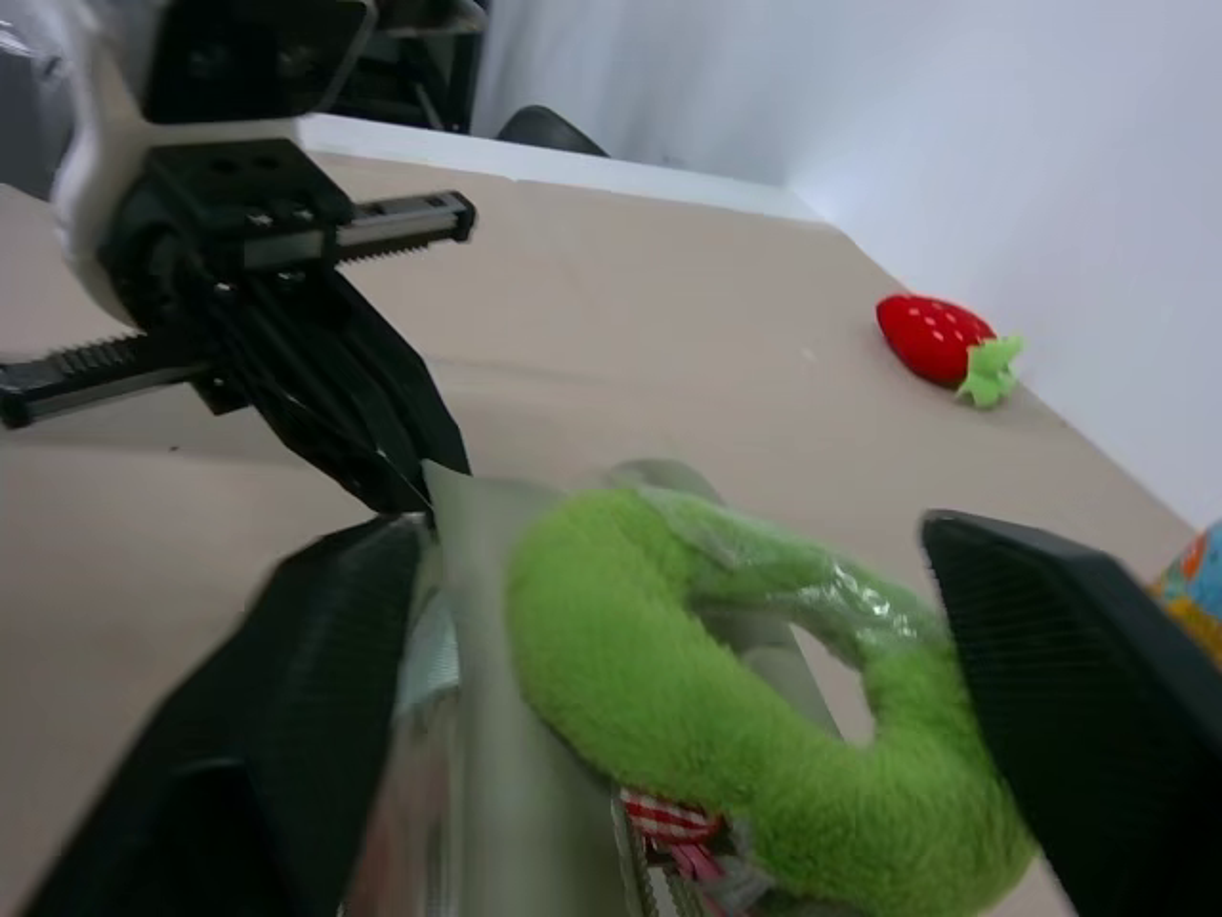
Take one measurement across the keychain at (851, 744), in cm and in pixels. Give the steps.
Real size ≈ 6.8 cm
Edges: (530, 533), (1030, 863)
Size in the image = sqrt((1030 - 530)^2 + (863 - 533)^2) = 599 px
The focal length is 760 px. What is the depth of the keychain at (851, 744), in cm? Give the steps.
Distance = focal length * real size / size in the image = 760 * 6.8 / 599 = 8.6 cm
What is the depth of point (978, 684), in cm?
8.7
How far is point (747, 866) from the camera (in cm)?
8.3
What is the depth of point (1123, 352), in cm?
56.0
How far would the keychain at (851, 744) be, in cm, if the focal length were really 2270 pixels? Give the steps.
Distance = focal length * real size / size in the image = 2270 * 6.8 / 599 = 25.8 cm
